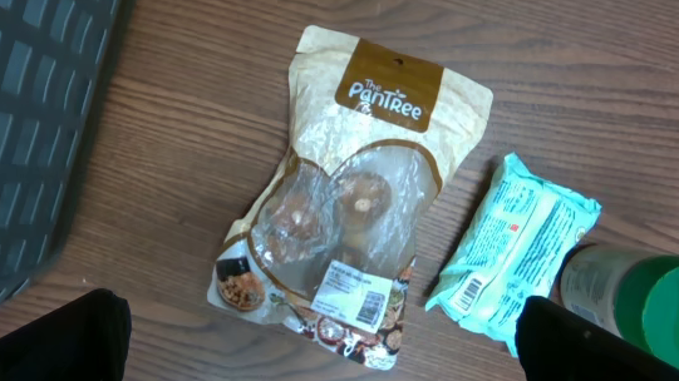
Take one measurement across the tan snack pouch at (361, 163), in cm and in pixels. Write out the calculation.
True size ≈ 21.7 cm
Edges: (297, 331), (403, 55)
Size in the image = √((403 − 297)² + (331 − 55)²) = 296 px
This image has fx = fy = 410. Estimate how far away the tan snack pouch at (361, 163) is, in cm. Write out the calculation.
Distance = focal length × true size ÷ size in the image = 410 × 21.7 ÷ 296 = 30.1 cm
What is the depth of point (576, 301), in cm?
28.2
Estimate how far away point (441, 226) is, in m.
0.313
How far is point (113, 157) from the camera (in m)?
0.319
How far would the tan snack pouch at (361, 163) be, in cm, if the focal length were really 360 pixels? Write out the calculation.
Distance = focal length × true size ÷ size in the image = 360 × 21.7 ÷ 296 = 26.4 cm
